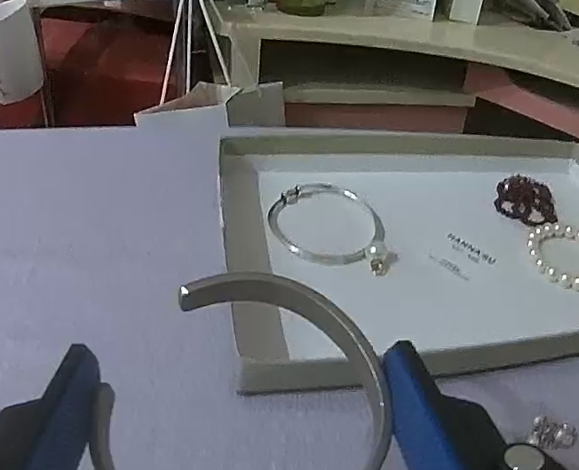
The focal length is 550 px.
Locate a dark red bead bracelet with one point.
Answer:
(523, 198)

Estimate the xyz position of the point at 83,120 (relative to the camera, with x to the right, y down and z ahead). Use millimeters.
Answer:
(-273, -153, 678)

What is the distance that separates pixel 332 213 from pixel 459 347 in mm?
138

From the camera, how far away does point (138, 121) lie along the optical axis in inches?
25.02

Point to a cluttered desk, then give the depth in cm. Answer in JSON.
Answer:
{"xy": [424, 41], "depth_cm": 70.5}

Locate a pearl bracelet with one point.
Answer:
(575, 258)

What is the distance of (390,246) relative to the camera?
327mm

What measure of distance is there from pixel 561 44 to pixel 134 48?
0.684 m

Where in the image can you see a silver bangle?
(326, 223)

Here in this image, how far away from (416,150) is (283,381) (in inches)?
8.75

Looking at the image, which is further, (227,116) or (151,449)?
(227,116)

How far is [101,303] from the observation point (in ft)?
0.890

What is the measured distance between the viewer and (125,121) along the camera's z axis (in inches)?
26.91

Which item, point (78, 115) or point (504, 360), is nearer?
point (504, 360)

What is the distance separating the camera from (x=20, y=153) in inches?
14.89

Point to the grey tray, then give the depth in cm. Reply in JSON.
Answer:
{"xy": [477, 351], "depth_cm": 23.9}

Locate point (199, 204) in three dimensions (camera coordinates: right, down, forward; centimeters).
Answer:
(-5.7, -2.0, 34.5)

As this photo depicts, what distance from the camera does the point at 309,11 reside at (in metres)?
0.707

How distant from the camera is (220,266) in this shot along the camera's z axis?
0.987ft

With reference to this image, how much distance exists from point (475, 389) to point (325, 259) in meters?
0.112

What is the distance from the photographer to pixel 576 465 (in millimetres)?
215

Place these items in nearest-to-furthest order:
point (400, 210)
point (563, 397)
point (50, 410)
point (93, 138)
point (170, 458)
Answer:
point (50, 410) < point (170, 458) < point (563, 397) < point (400, 210) < point (93, 138)
